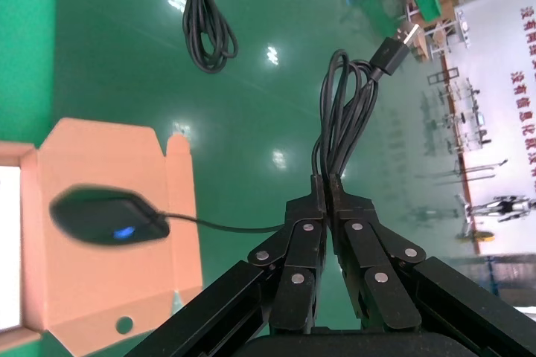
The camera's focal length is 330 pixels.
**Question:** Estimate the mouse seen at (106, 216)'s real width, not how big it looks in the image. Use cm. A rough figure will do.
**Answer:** 8 centimeters

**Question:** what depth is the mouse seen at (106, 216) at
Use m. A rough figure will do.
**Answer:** 0.47 meters

